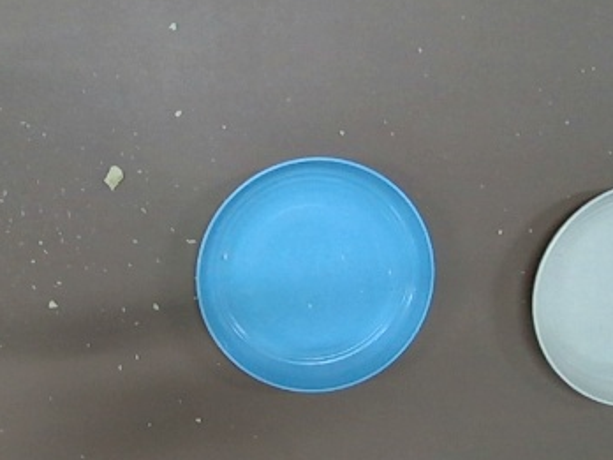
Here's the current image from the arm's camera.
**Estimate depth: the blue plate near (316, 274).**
58.8 cm

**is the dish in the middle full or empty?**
it looks empty.

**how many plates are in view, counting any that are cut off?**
there are two plates in view.

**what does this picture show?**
a blue plate sits on a brownish-grey surface scattered with pale crumbs, with part of a whitish plate at the right edge.

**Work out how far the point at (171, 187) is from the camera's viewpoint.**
56.6 cm

